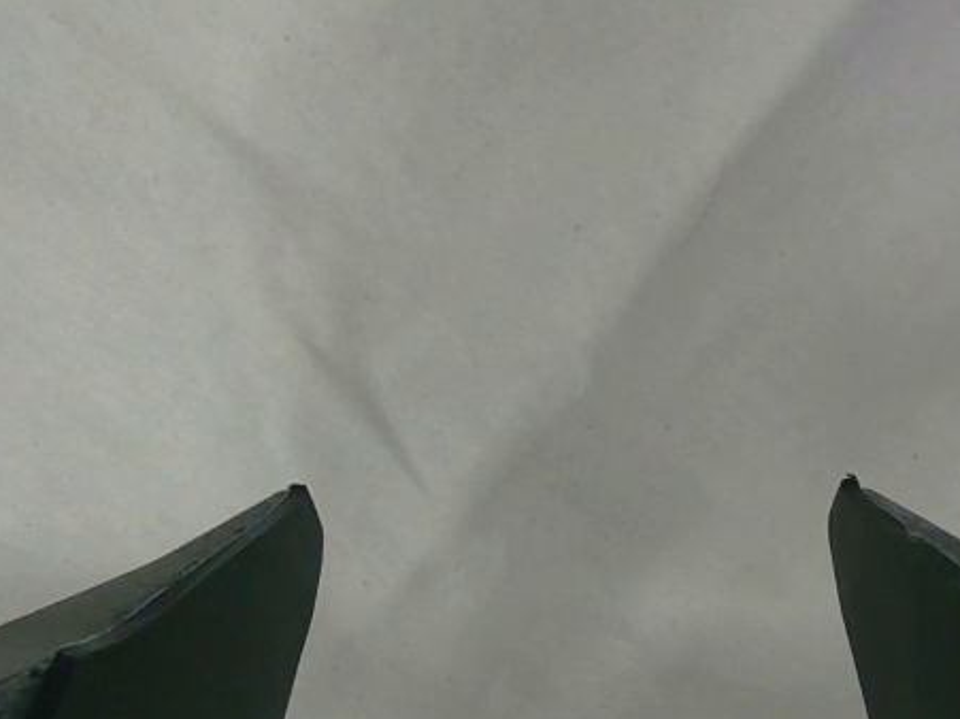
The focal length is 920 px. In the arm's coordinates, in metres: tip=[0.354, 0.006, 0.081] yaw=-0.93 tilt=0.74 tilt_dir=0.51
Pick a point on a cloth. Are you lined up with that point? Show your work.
Cloth: at (558, 220)
Where the gripper would land if lowered vertically: (541, 429)
Error right in the image ≈ 0.004 m
Error up in the image ≈ 0.048 m
Image right, in the arm's axes = (cos(yaw), sin(yaw)) = (cos(-0.93), sin(-0.93)) = (0.598, -0.802)
Image up, in the arm's axes = (-sin(yaw), cos(yaw)) = (0.802, 0.598)
Move = error right × image right + error up × image up = 0.004 × (0.598, -0.802) + 0.048 × (0.802, 0.598) = (0.041, 0.025) m
Target = tip + move = (0.354, 0.006) + (0.041, 0.025) = (0.395, 0.031) m
Length of the move = √(0.041² + 0.025²) = 0.048 m
Lined up (within 0.02 m)? 0.048 ≥ 0.02, so no
